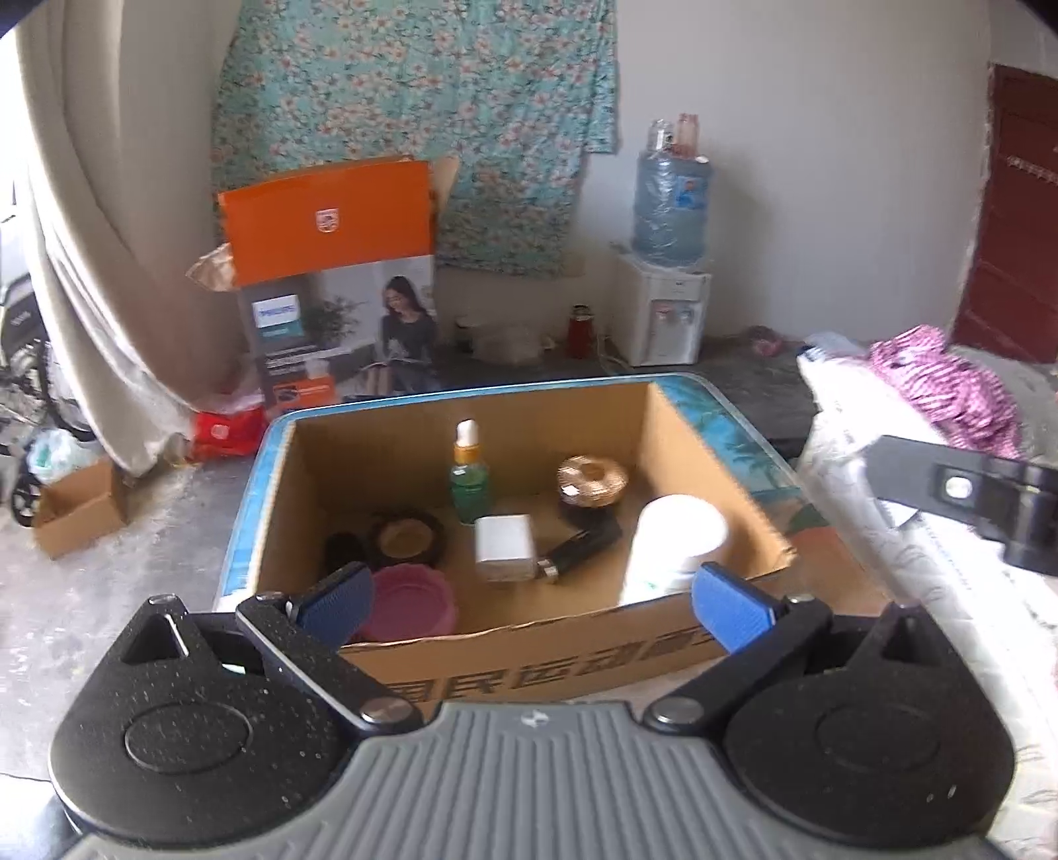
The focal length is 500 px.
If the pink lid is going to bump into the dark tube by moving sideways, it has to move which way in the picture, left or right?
right
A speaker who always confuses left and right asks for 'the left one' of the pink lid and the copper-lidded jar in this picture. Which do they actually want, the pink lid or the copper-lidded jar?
the copper-lidded jar
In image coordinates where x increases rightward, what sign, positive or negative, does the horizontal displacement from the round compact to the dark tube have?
positive
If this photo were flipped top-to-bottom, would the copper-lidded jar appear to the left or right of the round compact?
right
